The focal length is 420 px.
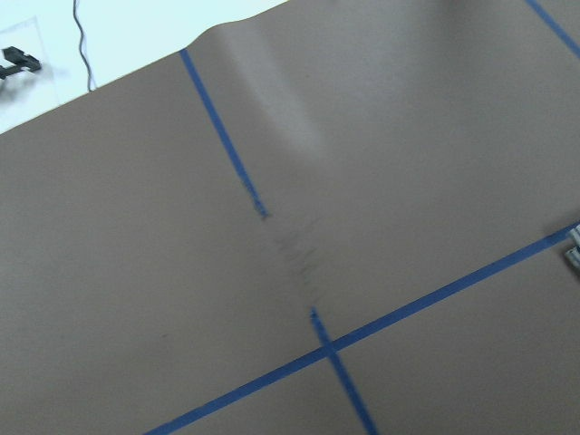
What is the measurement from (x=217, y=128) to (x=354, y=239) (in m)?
0.206

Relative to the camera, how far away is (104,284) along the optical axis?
45.1cm

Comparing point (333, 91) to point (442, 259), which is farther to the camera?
point (333, 91)

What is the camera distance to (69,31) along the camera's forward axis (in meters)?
0.712

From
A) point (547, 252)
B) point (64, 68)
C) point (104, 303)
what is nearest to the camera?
point (547, 252)

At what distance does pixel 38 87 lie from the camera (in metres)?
0.683

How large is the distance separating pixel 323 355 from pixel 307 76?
0.315 metres

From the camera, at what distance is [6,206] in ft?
1.634

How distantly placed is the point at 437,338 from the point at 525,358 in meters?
0.076

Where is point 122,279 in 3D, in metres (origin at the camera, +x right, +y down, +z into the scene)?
(-0.179, 0.064, 0.450)

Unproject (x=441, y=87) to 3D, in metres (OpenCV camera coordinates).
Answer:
(0.169, -0.148, 0.470)

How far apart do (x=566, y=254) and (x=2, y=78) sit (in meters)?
0.817

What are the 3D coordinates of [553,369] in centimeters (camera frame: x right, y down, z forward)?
(23.1, 13.1, 36.8)

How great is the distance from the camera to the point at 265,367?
403 millimetres

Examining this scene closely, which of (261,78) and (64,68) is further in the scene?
(64,68)

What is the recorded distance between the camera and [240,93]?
502 millimetres

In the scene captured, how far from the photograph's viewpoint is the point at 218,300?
0.429 meters

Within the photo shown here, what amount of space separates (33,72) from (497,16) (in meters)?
0.693

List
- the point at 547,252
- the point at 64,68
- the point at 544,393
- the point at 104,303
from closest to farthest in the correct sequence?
the point at 544,393
the point at 547,252
the point at 104,303
the point at 64,68

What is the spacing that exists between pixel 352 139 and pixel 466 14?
0.682 feet

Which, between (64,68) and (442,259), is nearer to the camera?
(442,259)

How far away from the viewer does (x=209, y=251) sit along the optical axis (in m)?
0.447

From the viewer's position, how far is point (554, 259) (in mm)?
396
